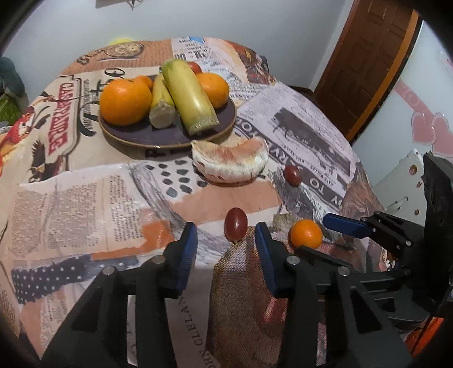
Suppose a pointer is wrongly resting on the red grape located at (235, 224) instead of the small mandarin located at (306, 233). To fix it, should it slide left or right in the picture?
right
If the small mandarin located at (306, 233) tows the pomelo segment behind it, which way is the pair heading in the image, left or right?
right
Dragging the printed newspaper-pattern cloth located at (85, 184) to the right in the image: toward the centre or away from the centre?
toward the centre
Turn the image a quarter turn anticlockwise: which of the small mandarin located at (306, 233) or the pomelo segment is then nearer the right-hand edge?
the small mandarin
